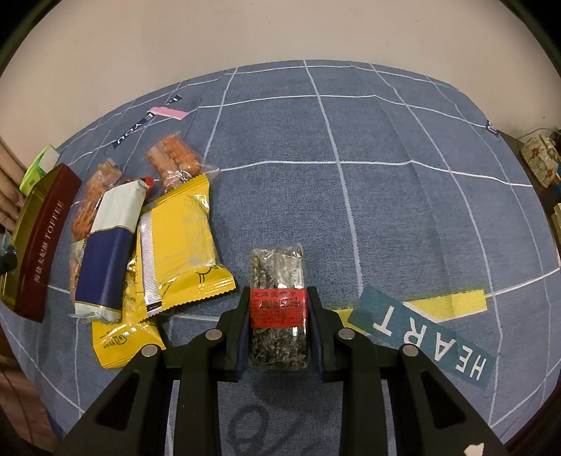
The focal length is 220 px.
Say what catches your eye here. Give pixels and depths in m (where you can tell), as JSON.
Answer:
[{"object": "blue checked cloth", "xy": [385, 210], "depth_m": 0.149}, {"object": "clear seaweed-sesame pack", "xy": [278, 305]}]

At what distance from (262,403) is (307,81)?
0.361 meters

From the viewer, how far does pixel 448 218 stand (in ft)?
0.456

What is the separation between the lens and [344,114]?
20.5 centimetres

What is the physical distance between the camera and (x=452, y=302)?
111mm

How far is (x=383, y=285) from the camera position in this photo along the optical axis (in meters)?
0.125

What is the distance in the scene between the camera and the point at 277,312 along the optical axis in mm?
95

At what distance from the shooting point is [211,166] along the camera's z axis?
17.9cm

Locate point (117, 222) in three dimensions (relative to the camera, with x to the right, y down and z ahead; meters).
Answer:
(-0.118, -0.012, 0.127)

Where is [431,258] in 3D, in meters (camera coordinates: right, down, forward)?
(0.109, 0.014, 0.128)

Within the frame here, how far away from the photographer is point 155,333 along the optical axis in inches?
4.45

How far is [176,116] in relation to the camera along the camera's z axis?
0.246 meters

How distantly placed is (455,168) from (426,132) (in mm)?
59

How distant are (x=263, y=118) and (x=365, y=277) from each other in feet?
0.635

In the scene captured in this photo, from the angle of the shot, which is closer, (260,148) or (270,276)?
(270,276)

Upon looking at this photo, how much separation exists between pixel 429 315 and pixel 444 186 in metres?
0.121

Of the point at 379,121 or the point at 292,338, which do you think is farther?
the point at 379,121

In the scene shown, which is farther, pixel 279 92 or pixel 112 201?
pixel 279 92
